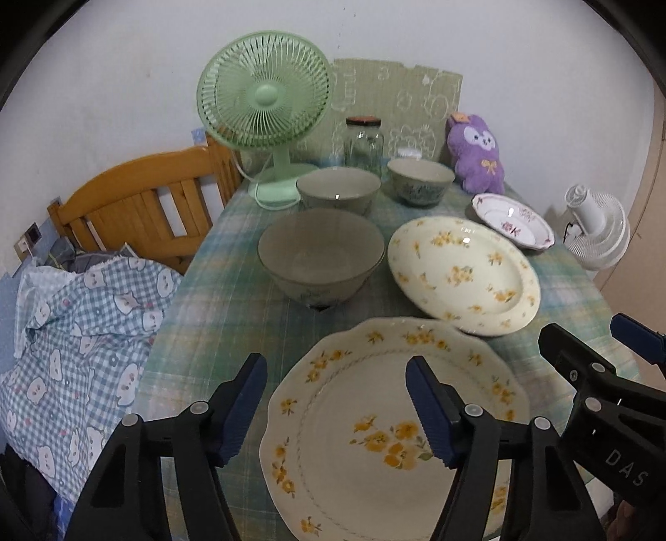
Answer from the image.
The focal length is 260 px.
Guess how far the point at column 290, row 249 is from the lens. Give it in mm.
Close to 275 millimetres.
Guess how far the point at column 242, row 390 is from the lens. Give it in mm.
Close to 83 millimetres.
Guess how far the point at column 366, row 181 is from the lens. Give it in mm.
Close to 377 millimetres.
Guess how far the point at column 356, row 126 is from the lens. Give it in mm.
Close to 414 millimetres.
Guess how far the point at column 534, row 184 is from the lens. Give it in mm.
Close to 591 millimetres.
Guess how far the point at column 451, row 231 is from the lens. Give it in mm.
Close to 337 millimetres.
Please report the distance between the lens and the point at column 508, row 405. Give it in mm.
I'd say 165 millimetres.
